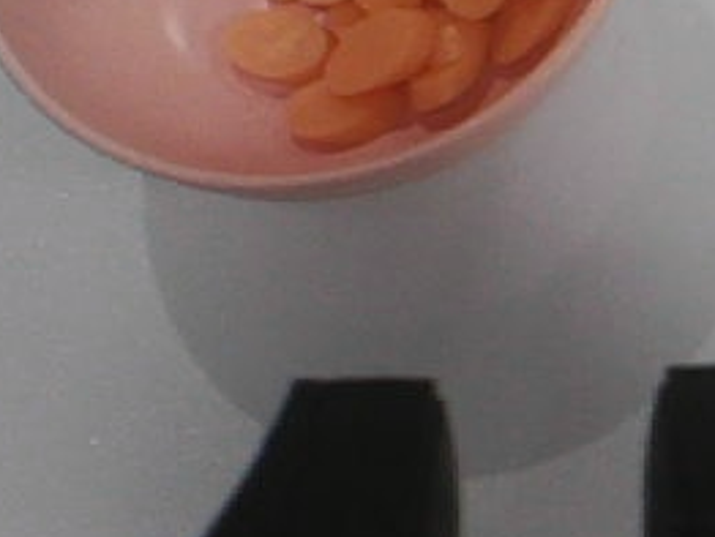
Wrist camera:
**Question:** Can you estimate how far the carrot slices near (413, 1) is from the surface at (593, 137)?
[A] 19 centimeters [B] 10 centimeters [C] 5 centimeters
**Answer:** C

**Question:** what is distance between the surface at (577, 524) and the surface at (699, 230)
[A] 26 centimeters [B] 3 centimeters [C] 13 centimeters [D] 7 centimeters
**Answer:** D

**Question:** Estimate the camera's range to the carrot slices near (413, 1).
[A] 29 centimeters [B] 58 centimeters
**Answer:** A

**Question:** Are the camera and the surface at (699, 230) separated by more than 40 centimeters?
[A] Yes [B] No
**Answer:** B

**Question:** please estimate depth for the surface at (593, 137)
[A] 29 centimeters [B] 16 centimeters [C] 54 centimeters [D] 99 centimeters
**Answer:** A

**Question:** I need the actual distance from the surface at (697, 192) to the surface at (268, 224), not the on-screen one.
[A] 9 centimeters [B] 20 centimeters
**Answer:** A

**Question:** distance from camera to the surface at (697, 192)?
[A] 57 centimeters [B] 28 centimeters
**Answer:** B

